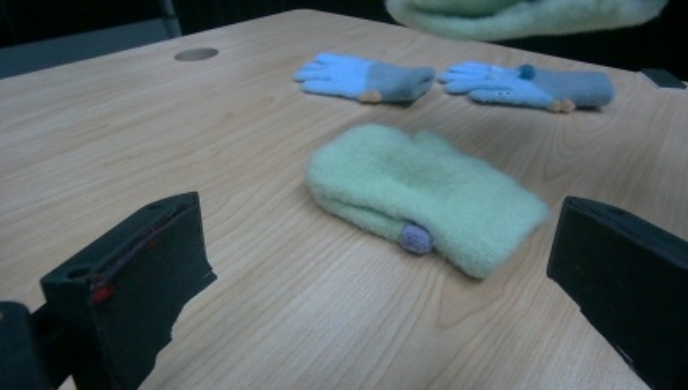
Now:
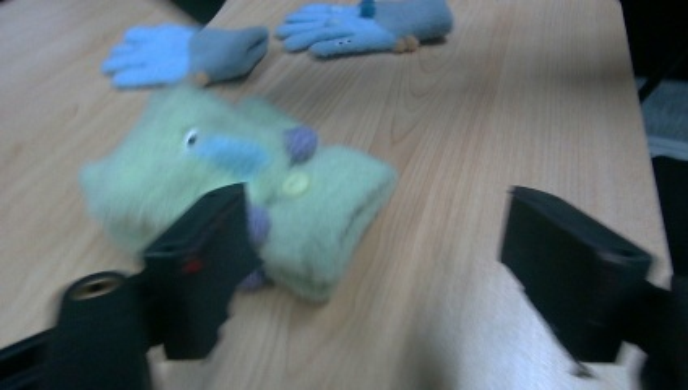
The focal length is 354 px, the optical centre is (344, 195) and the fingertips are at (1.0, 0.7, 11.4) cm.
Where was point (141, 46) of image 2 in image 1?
[328, 66]
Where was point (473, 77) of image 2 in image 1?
[630, 143]
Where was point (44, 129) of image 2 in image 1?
[247, 107]
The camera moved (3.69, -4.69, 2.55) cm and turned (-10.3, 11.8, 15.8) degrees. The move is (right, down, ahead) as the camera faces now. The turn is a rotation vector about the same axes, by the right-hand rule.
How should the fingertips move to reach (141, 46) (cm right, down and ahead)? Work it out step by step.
Same point in image 1: (328, 66)
Lens distortion: small
Corrected for the turn = (328, 66) rotated by (10.3, -11.8, -15.8) degrees = (200, 2)
Parallax in x = 200 - 141 = 59 px
Pixels from centre = 200 - 344 = -144 px
Depth = (focal length * move right - pixels from centre * move ahead) / parallax = (354 * 3.69 - (-144) * 2.55) / 59 = (1306.26 - (-367.2)) / 59 = 1673.46 / 59 = 28.4 cm
Right of the camera ≈ -16.4 cm
Down from the camera ≈ -12.1 cm
From the fingertips = (right, down, depth) - fingertips = (-16.4, -12.1, 28.4) - (1.0, 0.7, 11.4) = (-17.4, -12.8, 17.0) cm
If I closed now, would that point be between the fingertips? no
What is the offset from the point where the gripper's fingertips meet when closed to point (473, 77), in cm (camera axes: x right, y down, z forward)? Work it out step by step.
Same point in image 1: (630, 143)
Lens distortion: small
Corrected for the turn = (630, 143) rotated by (10.3, -11.8, -15.8) degrees = (508, 24)
Parallax in y = 24 - 77 = -53 px
Pixels from centre = 24 - 195 = -171 px
Depth = (focal length * move down - pixels from centre * move ahead) / parallax = (354 * (-4.69) - (-171) * 2.55) / (-53) = (-1660.26 - (-436.05)) / (-53) = -1224.21 / (-53) = 23.1 cm
Right of the camera = (x - centre x) * depth / focal length = (473 - 344) * 23.1 / 354 = 8.4 cm
Down from the camera = (y - centre y) * depth / focal length = (77 - 195) * 23.1 / 354 = -7.7 cm
From the fingertips = (right, down, depth) - fingertips = (8.4, -7.7, 23.1) - (1.0, 0.7, 11.4) = (7.4, -8.4, 11.7) cm
If I closed now, would that point be between the fingertips? no
